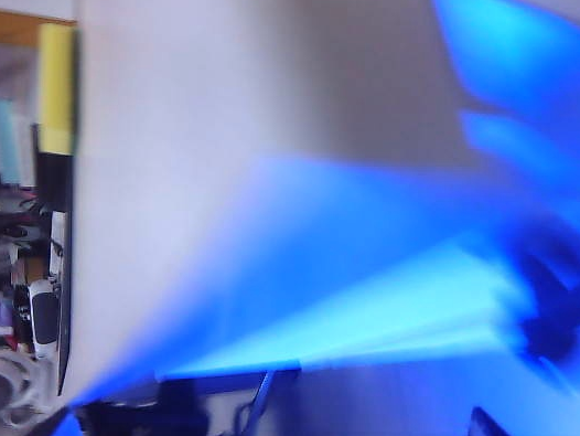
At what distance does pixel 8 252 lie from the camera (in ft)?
6.010

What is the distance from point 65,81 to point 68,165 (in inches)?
10.26

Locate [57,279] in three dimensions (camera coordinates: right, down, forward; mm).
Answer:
(-491, 131, 1099)

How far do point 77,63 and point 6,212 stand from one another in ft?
3.470

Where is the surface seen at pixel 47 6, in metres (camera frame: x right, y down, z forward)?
(-0.260, -0.228, 0.559)

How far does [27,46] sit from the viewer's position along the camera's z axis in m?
0.614

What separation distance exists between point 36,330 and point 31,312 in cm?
3.9

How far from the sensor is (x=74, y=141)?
1.552 ft

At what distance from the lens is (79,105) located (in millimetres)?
464

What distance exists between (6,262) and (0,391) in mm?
494

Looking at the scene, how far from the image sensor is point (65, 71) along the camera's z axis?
466 mm

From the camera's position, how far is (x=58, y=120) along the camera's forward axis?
1.507 ft

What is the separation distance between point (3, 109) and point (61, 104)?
9.64 inches

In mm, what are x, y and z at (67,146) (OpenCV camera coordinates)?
(-205, -66, 479)

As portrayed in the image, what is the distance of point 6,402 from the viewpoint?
75.89 inches

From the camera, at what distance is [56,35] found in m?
0.468

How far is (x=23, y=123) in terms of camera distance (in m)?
0.662

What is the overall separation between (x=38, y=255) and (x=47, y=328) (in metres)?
0.654
